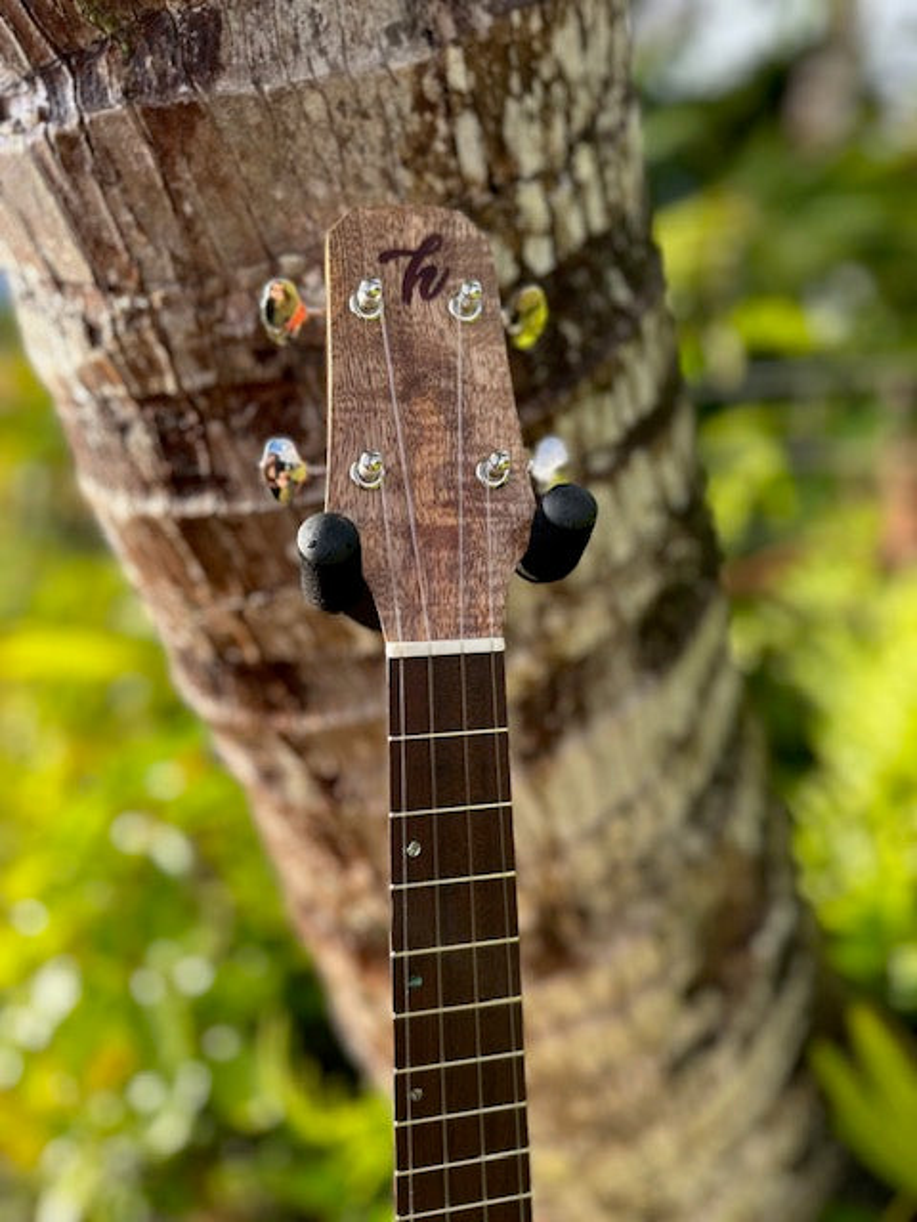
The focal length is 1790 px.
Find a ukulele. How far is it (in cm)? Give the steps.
Position in the image: (444, 673)
Endpoints: (405, 214), (474, 1215)
Size in pixels = sqrt((474 - 405)^2 + (1215 - 214)^2) = 1003 px
True size ≈ 29.7 cm
Distance = focal length * true size / size in pixels = 1790 * 29.7 / 1003 = 53.0 cm
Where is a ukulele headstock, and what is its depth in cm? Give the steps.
Position in the image: (425, 421)
Endpoints: (398, 207), (451, 638)
Size in pixels = sqrt((451 - 398)^2 + (638 - 207)^2) = 434 px
True size ≈ 12.8 cm
Distance = focal length * true size / size in pixels = 1790 * 12.8 / 434 = 52.8 cm
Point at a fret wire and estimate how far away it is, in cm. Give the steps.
Position in the image: (469, 1161)
Endpoints: (396, 1175), (530, 1152)
Size in pixels = sqrt((530 - 396)^2 + (1175 - 1152)^2) = 136 px
True size ≈ 4.1 cm
Distance = focal length * true size / size in pixels = 1790 * 4.1 / 136 = 54.0 cm
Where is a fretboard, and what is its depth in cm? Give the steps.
Position in the image: (457, 948)
Endpoints: (446, 655), (463, 1217)
Size in pixels = sqrt((463 - 446)^2 + (1217 - 655)^2) = 562 px
True size ≈ 16.8 cm
Distance = focal length * true size / size in pixels = 1790 * 16.8 / 562 = 53.5 cm
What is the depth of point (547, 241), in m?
0.543
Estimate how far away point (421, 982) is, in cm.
53.3
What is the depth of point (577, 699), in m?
0.617
